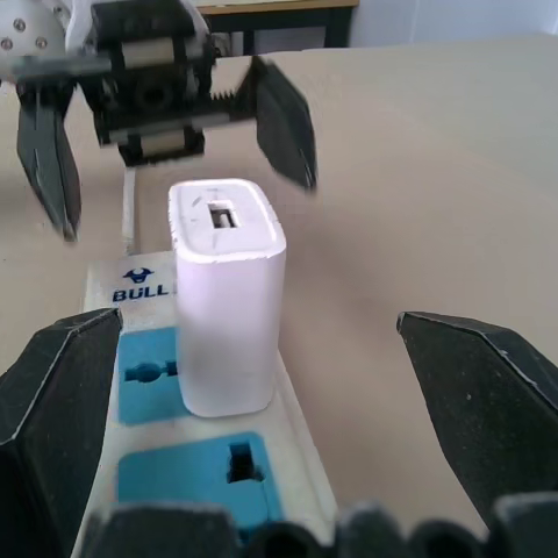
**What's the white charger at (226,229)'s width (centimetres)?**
Best guess: 2.3 centimetres.

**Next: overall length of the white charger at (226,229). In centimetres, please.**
I'd put the white charger at (226,229) at 6.1 centimetres.

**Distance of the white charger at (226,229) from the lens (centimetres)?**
10.1 centimetres or so.

